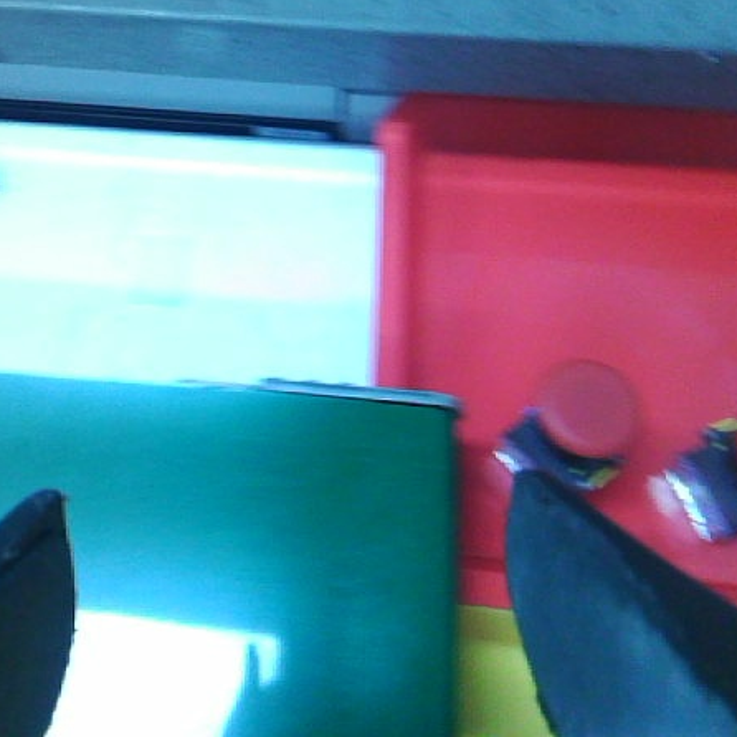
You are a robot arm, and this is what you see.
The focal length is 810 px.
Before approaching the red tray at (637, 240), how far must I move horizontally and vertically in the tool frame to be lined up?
Right by 17.8 cm, then down by 3.4 cm
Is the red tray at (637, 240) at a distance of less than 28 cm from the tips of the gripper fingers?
No
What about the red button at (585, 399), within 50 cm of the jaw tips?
Yes
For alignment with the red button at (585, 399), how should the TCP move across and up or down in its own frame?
Right by 11.0 cm, then down by 6.0 cm
